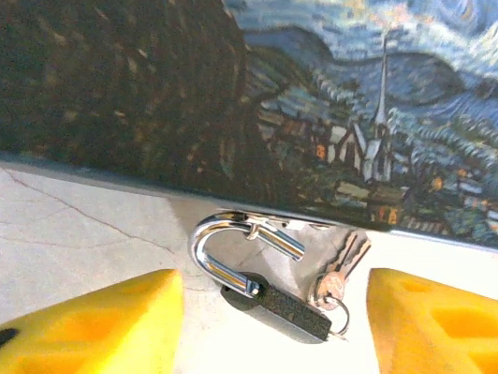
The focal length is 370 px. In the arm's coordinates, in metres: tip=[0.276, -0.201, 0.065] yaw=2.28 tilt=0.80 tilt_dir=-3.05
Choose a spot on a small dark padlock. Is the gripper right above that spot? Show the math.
Small dark padlock: at (281, 310)
Where the gripper would land: (235, 276)
Offset right in the image ~ 0.013 m
Offset up in the image ~ -0.011 m
Image right, in the arm's axes = (cos(yaw), sin(yaw)) = (cos(2.28), sin(2.28)) = (-0.651, 0.759)
Image up, in the arm's axes = (-sin(yaw), cos(yaw)) = (-0.759, -0.651)
Move = offset right * image right + offset up * image up = 0.013 * (-0.651, 0.759) + (-0.011) * (-0.759, -0.651) = (0.000, 0.017) m
New position = tip + move = (0.276, -0.201) + (0.000, 0.017) = (0.276, -0.184) m
Distance to move = sqrt(0.000**2 + 0.017**2) = 0.017 m
Lined up (within 0.02 m)? 0.017 < 0.02, so yes
